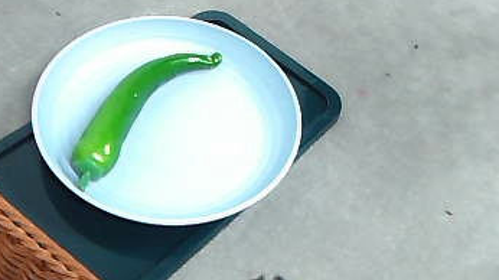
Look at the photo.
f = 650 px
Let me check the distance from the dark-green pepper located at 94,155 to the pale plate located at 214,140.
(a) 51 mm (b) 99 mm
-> b
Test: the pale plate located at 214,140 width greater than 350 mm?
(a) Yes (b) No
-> b
